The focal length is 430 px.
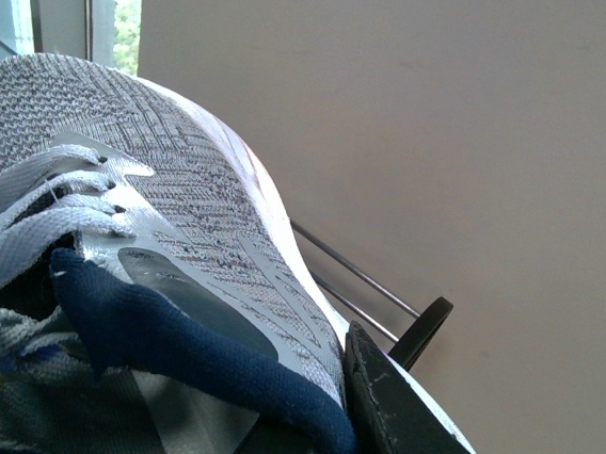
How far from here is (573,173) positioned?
0.466m

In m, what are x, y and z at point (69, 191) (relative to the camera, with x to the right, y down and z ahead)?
(-0.055, -0.008, 0.100)

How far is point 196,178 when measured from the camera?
0.127 metres

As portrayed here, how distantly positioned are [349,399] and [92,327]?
1.92 inches

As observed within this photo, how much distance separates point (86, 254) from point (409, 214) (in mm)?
557

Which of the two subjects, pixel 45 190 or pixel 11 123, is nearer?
pixel 45 190

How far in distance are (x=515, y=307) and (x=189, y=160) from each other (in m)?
0.521

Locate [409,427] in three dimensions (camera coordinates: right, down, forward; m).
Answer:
(0.016, 0.031, 0.064)

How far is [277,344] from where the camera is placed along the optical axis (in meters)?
0.077

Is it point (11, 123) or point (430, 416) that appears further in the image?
point (11, 123)

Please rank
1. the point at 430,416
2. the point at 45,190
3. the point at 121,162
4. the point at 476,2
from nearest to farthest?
1. the point at 430,416
2. the point at 45,190
3. the point at 121,162
4. the point at 476,2

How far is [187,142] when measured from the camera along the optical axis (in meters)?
0.140

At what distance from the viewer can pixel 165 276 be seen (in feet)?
0.260

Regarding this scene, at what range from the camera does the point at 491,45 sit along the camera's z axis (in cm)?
48.9

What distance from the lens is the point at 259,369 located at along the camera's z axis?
6.4 centimetres

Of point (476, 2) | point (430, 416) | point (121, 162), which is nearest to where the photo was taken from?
point (430, 416)

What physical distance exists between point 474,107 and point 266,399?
1.736ft

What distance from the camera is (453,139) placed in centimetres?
54.0

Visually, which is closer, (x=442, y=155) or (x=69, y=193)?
(x=69, y=193)

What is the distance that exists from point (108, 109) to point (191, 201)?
57 mm

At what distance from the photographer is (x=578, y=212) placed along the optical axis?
471 mm

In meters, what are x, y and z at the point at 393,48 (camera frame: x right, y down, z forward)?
(0.118, -0.234, 0.560)

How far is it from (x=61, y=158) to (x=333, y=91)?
0.560 meters
